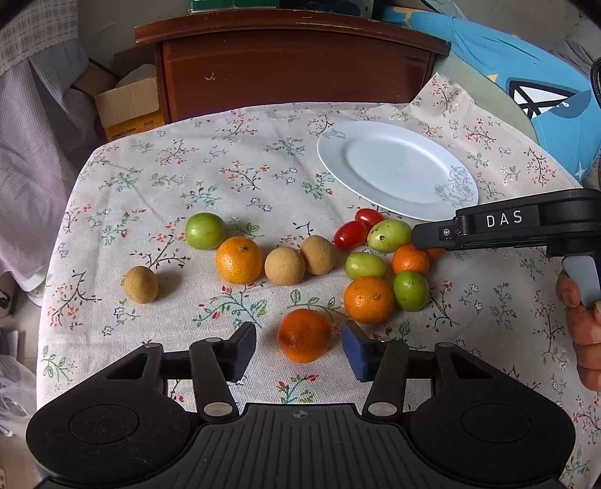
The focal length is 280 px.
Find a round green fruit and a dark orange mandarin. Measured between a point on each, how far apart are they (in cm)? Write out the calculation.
Round green fruit: pixel (205, 230), depth ≈ 20.0 cm
Dark orange mandarin: pixel (304, 335), depth ≈ 15.4 cm
Gap in the image plane ≈ 9.8 cm
Depth gap = 20.0 - 15.4 = 4.6 cm
Distance = √(gap in the image plane² + depth gap²) = √(9.8² + 4.6²) = 10.8 cm
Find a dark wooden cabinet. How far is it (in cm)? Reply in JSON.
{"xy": [293, 68], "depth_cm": 33.7}
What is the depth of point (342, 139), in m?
0.328
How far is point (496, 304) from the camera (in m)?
0.202
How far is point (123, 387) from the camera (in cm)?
6.1
